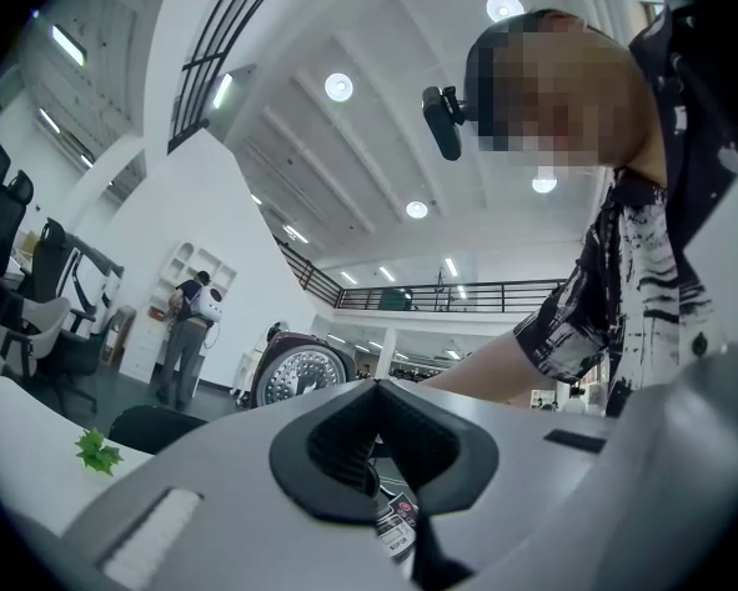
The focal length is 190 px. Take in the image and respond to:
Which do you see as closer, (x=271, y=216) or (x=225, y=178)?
(x=225, y=178)

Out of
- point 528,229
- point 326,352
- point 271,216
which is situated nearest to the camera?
point 326,352

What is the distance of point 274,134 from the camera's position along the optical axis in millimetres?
4230

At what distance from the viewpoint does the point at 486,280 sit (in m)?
4.26

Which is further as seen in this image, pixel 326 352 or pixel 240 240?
pixel 240 240

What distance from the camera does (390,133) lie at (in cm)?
388.4

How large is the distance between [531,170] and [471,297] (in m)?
3.61

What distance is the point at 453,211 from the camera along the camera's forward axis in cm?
548.5

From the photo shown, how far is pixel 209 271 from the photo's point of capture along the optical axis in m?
2.33

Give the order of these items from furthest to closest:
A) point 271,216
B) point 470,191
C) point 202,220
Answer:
point 271,216 > point 470,191 > point 202,220

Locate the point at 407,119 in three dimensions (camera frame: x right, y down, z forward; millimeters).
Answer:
(903, -4138, 3370)

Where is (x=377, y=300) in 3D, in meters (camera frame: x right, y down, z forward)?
(0.285, 0.164, 6.131)

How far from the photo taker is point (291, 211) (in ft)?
23.82

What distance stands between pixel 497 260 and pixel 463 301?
142.7 cm

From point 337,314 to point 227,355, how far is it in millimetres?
3888

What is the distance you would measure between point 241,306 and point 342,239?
6166mm

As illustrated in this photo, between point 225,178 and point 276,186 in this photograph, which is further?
point 276,186

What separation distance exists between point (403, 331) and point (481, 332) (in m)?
2.05

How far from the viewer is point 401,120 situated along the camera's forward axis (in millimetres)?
3382

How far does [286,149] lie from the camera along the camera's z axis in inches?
184.94

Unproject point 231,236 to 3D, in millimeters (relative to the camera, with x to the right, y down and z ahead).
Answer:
(-2260, -947, 2623)

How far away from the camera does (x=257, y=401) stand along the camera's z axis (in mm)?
353

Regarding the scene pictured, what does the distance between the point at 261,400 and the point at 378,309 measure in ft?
17.92
